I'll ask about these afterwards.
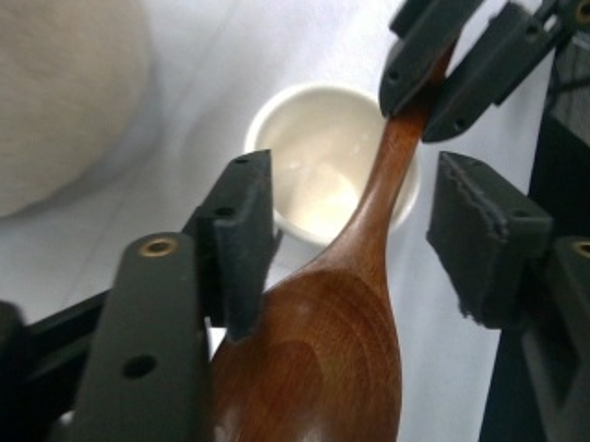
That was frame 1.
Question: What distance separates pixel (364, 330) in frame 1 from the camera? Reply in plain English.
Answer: Estimated at 85 millimetres.

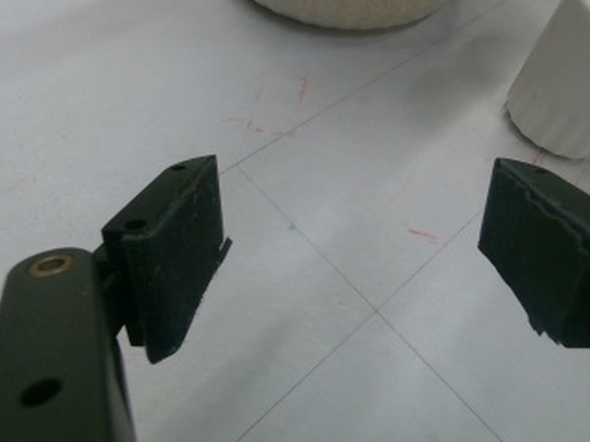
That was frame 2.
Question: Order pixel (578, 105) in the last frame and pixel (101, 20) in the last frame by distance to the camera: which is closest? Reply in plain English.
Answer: It looks like pixel (578, 105) in the last frame is nearer.

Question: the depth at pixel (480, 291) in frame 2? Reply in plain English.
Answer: Pixel (480, 291) in frame 2 sits about 160 millimetres away.

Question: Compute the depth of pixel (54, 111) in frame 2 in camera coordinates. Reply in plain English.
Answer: Maybe 206 millimetres.

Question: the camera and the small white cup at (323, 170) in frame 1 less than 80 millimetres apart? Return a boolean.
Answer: false

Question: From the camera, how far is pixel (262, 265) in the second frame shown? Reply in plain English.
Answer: 166 millimetres.

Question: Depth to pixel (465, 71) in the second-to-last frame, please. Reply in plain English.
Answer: Estimated at 112 millimetres.

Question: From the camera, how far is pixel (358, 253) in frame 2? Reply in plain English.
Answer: Estimated at 169 millimetres.

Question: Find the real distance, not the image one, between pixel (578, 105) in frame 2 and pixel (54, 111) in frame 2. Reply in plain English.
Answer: Close to 246 millimetres.

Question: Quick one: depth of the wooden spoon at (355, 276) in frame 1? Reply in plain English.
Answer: I'd estimate 89 millimetres.

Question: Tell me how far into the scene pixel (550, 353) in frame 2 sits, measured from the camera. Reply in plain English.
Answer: Somewhere near 148 millimetres.

